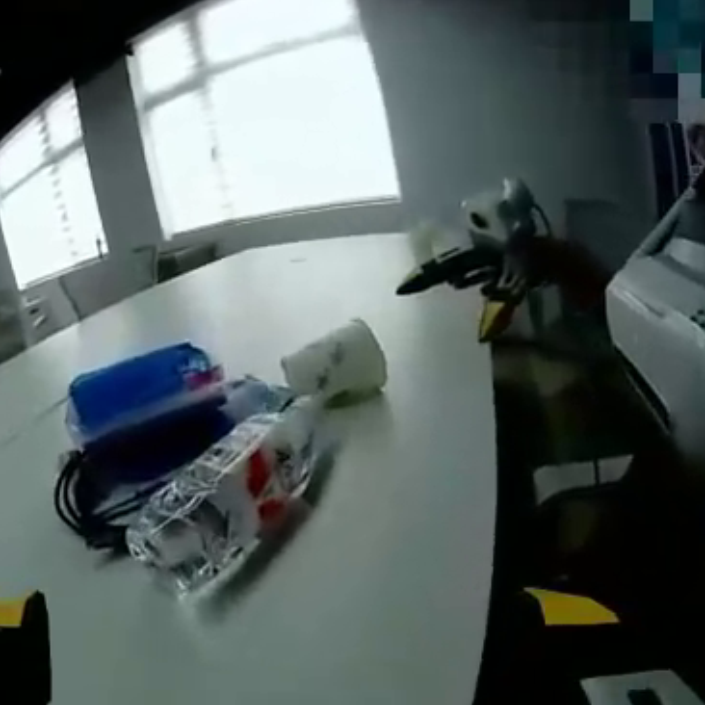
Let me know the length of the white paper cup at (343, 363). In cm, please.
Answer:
It comes to about 8.6 cm.
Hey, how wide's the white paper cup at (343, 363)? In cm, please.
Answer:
About 5.7 cm.
